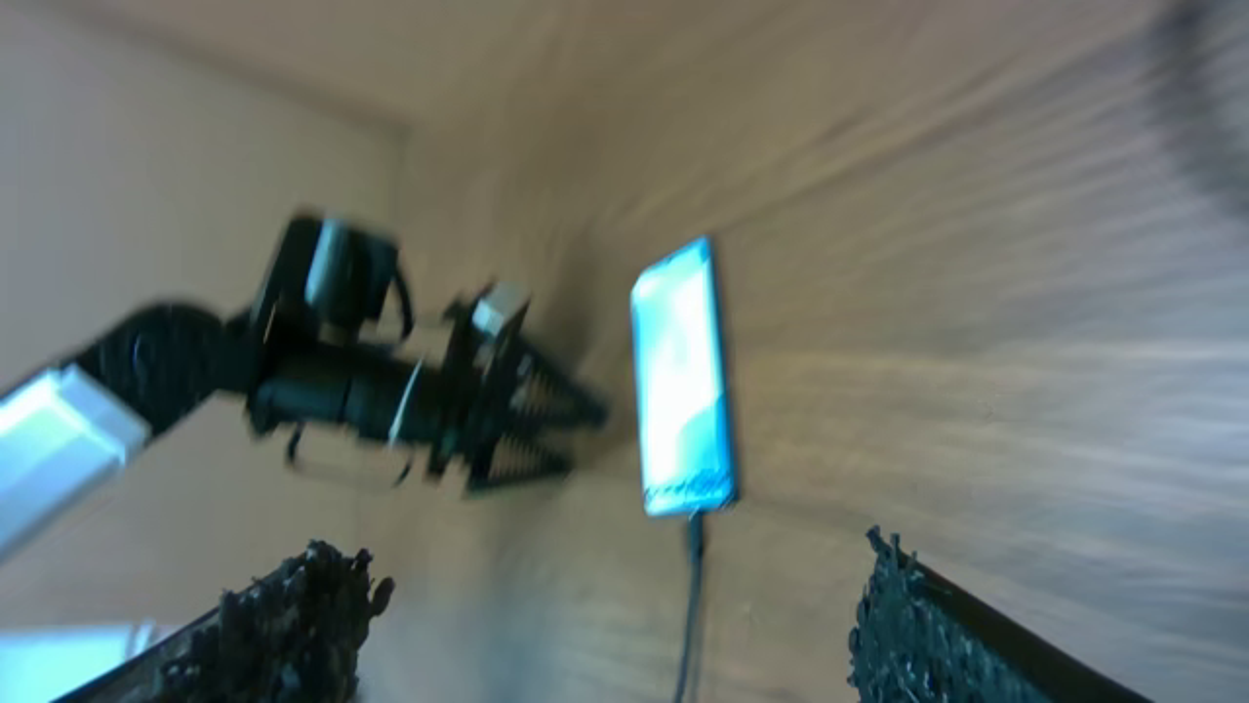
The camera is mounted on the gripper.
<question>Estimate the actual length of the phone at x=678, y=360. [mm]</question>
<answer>about 160 millimeters</answer>
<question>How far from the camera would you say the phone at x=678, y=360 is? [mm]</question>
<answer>about 391 millimeters</answer>
